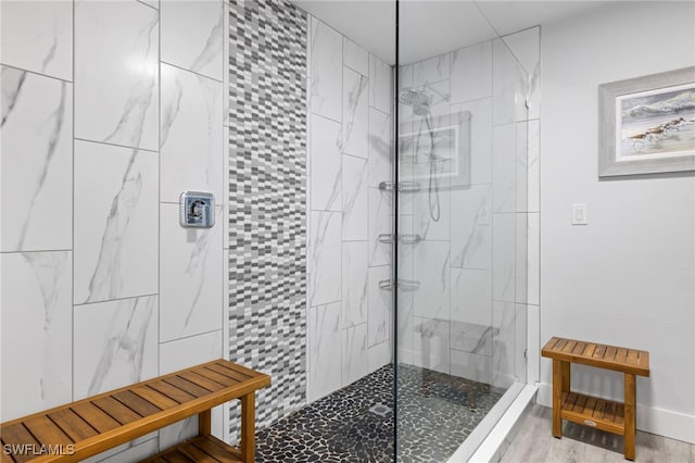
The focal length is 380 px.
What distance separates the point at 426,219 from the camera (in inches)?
61.1

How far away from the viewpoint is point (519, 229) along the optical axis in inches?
97.0

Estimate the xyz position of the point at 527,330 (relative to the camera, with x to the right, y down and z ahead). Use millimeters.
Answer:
(1220, 674, 2555)

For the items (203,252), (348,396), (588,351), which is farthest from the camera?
(348,396)

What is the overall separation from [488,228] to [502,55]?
1033 mm

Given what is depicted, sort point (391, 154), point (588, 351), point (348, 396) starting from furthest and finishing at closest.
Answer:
1. point (391, 154)
2. point (348, 396)
3. point (588, 351)

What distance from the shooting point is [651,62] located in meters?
2.14

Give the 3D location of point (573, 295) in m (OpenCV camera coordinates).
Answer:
(1.43, 0.40, 2.38)

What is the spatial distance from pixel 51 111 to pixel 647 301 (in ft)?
9.84

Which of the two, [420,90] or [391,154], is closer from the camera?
[420,90]

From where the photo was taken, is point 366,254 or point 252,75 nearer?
point 252,75

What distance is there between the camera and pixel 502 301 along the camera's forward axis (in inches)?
86.8

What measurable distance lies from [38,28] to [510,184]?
2.34 metres

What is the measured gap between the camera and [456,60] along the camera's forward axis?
1759mm

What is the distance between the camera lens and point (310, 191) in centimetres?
241

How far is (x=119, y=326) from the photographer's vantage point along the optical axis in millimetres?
1510

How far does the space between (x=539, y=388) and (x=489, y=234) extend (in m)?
1.23

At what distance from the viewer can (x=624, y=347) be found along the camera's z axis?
2.21m

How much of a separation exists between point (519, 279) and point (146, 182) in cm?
222

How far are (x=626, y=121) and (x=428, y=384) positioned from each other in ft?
6.28

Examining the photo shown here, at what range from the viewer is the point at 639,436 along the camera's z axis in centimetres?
212

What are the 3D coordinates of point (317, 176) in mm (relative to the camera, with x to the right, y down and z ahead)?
(-196, -360, 2471)

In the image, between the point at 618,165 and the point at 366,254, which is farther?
the point at 366,254
